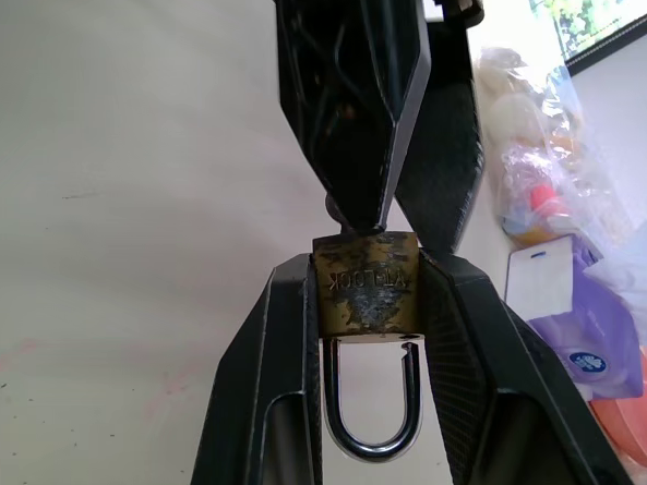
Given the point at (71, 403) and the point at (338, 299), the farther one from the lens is the point at (71, 403).
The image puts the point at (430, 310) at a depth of 8.5 centimeters.
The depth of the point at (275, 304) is 7.5 centimeters.
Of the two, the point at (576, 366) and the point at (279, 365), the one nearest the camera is the point at (279, 365).
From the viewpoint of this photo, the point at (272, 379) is 6.1 centimeters away.
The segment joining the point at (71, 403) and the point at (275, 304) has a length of 10.3 centimeters.
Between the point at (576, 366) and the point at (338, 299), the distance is 36.3 centimeters.
